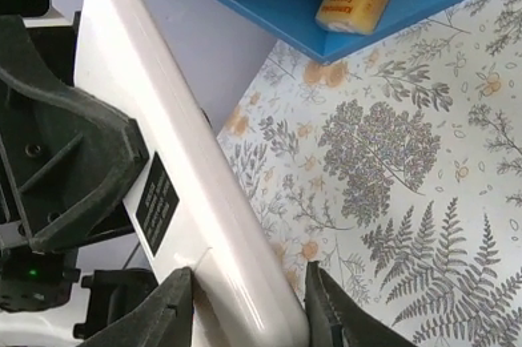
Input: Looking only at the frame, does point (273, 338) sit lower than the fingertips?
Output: yes
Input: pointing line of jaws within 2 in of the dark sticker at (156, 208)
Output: yes
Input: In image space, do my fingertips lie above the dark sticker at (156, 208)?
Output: no
